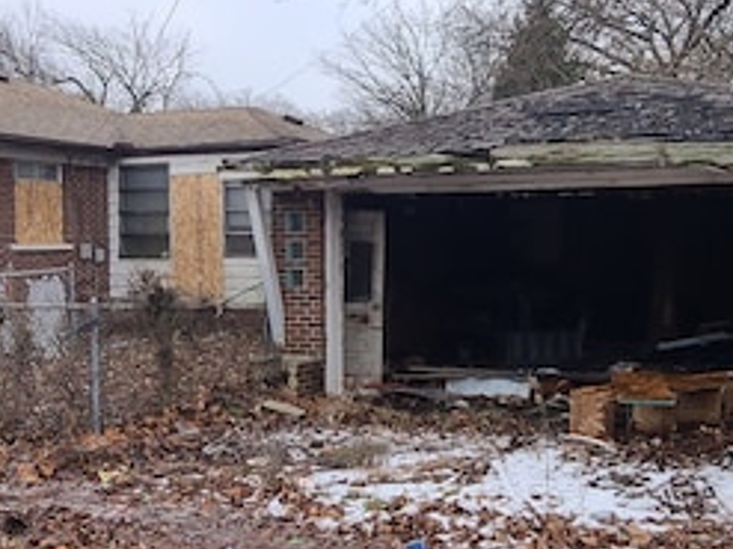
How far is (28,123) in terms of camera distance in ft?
58.8

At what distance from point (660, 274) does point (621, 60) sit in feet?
38.2

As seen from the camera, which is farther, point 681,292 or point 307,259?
point 681,292

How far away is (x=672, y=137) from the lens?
1003 centimetres

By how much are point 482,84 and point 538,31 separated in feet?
27.4

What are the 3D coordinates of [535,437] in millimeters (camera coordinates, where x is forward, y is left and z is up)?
(9883, -1394, -1380)

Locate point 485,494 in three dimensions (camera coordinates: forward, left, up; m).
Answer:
(7.86, -0.78, -1.49)

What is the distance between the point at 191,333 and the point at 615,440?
5.03 m

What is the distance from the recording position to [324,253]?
11985 millimetres

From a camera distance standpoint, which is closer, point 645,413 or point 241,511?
point 241,511

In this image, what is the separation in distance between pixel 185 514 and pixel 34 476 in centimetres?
159

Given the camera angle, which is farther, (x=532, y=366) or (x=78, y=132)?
(x=78, y=132)

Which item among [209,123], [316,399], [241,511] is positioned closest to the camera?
[241,511]

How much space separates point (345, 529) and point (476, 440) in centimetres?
296

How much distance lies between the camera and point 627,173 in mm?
10397

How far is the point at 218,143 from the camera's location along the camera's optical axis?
19.3 meters

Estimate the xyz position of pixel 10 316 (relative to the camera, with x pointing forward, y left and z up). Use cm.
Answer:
(946, 306, -36)

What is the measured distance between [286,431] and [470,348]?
19.2 feet

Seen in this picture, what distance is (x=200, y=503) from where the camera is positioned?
24.7 feet

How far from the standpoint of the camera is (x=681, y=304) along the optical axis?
17.4 metres

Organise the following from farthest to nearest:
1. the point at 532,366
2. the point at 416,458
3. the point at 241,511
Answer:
1. the point at 532,366
2. the point at 416,458
3. the point at 241,511

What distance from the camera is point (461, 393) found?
1186cm

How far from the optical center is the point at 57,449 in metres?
8.83
